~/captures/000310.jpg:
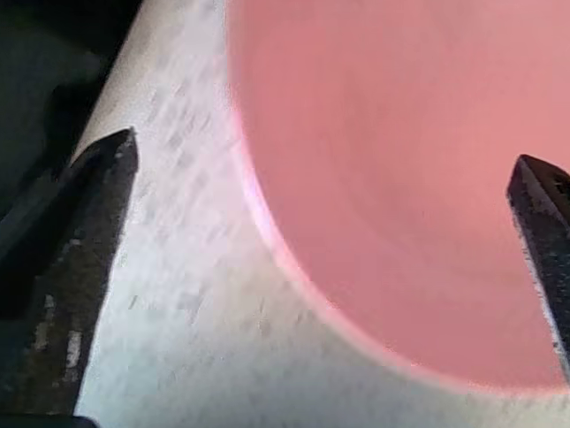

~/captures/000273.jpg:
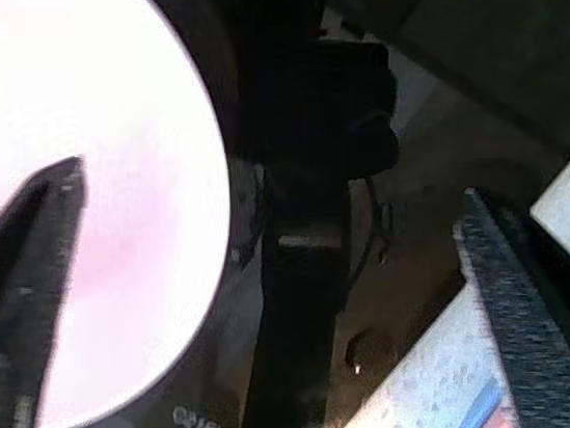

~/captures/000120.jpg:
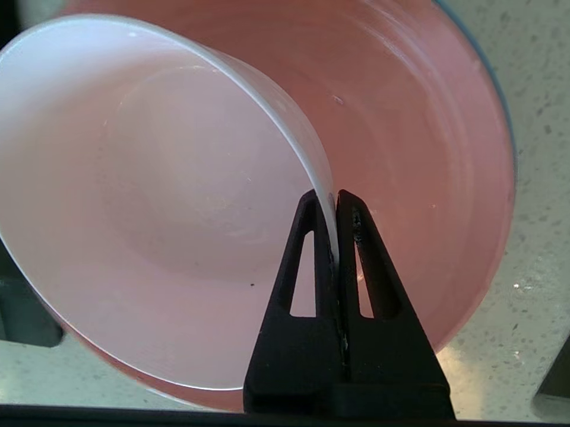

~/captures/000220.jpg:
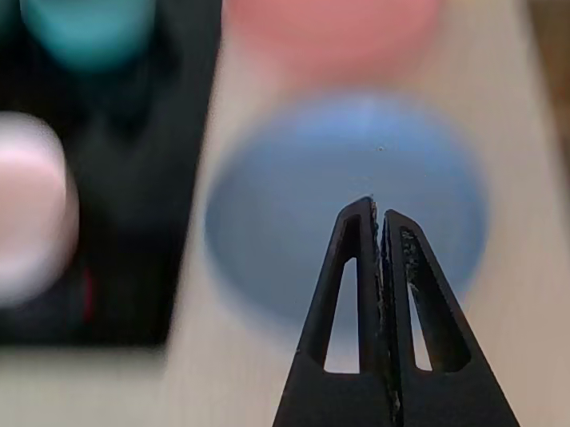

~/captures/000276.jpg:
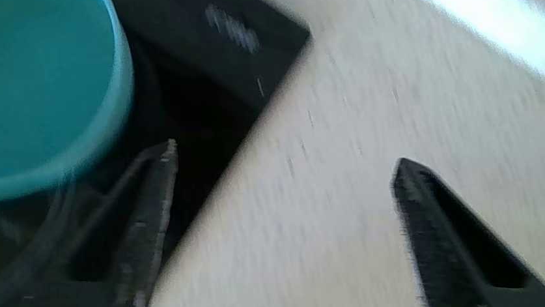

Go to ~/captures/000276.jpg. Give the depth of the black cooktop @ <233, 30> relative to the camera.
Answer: Roughly 0.257 metres
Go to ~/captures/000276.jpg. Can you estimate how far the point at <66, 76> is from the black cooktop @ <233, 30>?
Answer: Roughly 0.099 metres
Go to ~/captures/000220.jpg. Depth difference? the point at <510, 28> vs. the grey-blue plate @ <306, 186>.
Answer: Roughly 0.078 metres
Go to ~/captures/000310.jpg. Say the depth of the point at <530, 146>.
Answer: Roughly 0.185 metres
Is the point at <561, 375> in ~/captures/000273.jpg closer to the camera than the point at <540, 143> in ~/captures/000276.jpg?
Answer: Yes
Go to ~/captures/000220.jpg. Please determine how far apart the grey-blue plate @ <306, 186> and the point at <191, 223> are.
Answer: Roughly 0.098 metres
